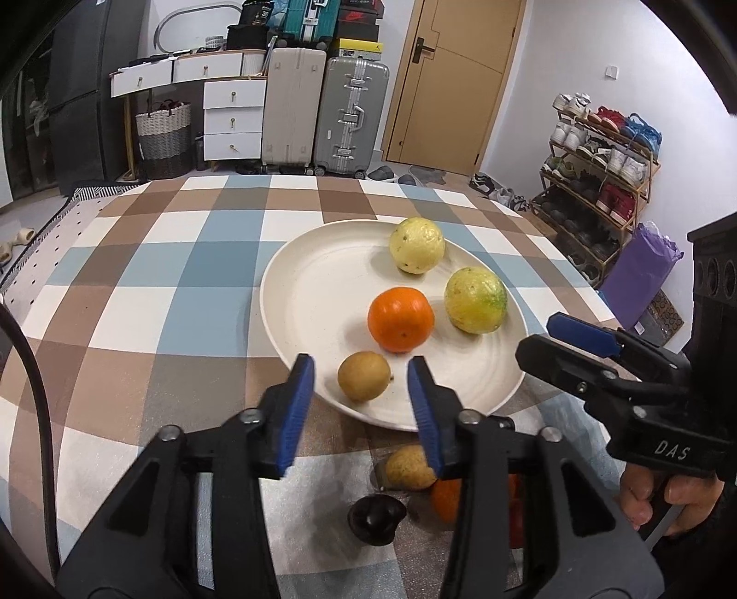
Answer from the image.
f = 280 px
Prompt: quick q: the surface at x=373, y=257 under 10 centimeters from the cam? Return JSON.
Response: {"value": false}

Prompt: quick q: the surface at x=319, y=145 under 400 centimeters from the cam? Return JSON.
Response: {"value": true}

Prompt: quick q: the surface at x=602, y=258 under 50 centimeters from the cam? Return JSON.
Response: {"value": false}

Prompt: quick q: the surface at x=135, y=179 under 90 centimeters from the cam? Return JSON.
Response: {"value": false}

Prompt: quick q: the surface at x=218, y=231 under 60 centimeters from the cam? Return JSON.
Response: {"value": true}

Prompt: quick q: the surface at x=536, y=147 under 100 centimeters from the cam? Return JSON.
Response: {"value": false}

Prompt: Please give distance of the surface at x=135, y=179 from the surface at x=418, y=59. Give it in cm. Return JSON.
Response: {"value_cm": 220}

